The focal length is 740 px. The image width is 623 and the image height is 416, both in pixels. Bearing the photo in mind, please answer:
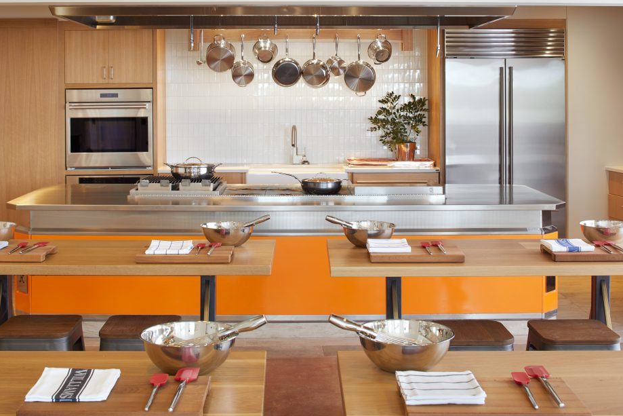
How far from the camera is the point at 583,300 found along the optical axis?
5408 mm

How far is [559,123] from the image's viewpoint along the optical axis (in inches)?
273

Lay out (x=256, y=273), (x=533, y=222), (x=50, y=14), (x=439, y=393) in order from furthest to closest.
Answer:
(x=50, y=14), (x=533, y=222), (x=256, y=273), (x=439, y=393)

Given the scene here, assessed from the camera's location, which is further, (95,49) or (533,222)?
(95,49)

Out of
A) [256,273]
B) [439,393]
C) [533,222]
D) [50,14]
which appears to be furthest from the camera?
[50,14]

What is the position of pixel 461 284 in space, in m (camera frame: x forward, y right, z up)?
(4.57, 0.92, -0.47)

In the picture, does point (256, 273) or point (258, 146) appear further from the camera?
point (258, 146)

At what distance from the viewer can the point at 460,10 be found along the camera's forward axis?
423 centimetres

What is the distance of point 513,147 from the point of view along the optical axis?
22.7 ft

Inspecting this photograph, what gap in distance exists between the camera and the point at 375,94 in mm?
7432

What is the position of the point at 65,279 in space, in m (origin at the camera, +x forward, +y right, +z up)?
(4.58, -1.51, -0.44)

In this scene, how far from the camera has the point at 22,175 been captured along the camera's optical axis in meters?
6.92

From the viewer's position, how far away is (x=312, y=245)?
4.54 m

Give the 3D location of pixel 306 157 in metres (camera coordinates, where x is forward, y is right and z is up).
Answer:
(7.48, -0.05, 0.50)

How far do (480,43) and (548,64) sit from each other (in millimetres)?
671

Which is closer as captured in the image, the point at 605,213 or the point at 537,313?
the point at 537,313

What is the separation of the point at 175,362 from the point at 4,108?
19.2 feet

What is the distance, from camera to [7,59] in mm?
6813

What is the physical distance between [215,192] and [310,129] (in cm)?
282

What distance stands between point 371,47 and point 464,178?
226cm

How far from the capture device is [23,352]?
77.4 inches

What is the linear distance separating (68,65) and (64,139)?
68 cm

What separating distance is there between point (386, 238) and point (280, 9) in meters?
1.60
